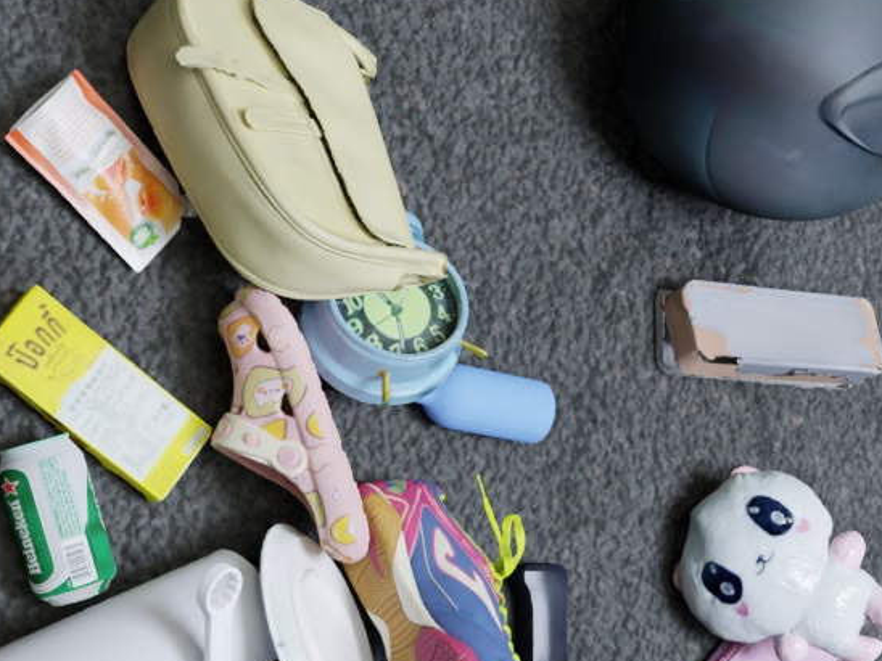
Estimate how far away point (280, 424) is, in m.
0.938
